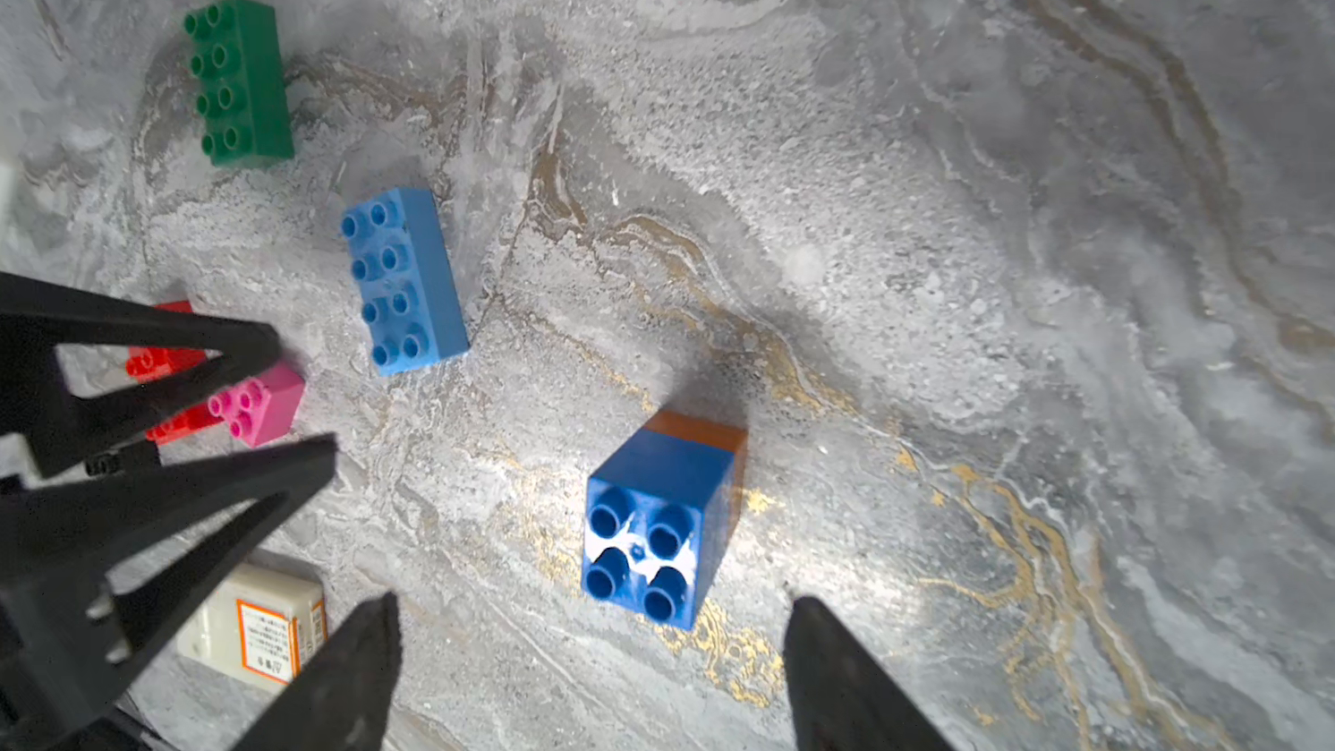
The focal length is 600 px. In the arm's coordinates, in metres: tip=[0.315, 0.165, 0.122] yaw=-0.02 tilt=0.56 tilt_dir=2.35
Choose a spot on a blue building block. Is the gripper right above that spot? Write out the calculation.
Blue building block: pixel (401, 269)
Spot straight below the gripper: (702, 482)
Offset right in the picture ≈ -0.123 m
Offset up in the picture ≈ 0.047 m
Picture right, in the arm's axes = (cos(yaw), sin(yaw)) = (cos(-0.02), sin(-0.02)) = (1.000, -0.020)
Picture up, in the arm's axes = (-sin(yaw), cos(yaw)) = (0.020, 1.000)
Move = offset right * picture right + offset up * picture up = -0.123 * (1.000, -0.020) + 0.047 * (0.020, 1.000) = (-0.122, 0.049) m
Target = tip + move = (0.315, 0.165) + (-0.122, 0.049) = (0.193, 0.214) m
Distance to move = sqrt((-0.122)^2 + 0.049^2) = 0.131 m
Lined up (within 0.02 m)? 0.131 >= 0.02, so no
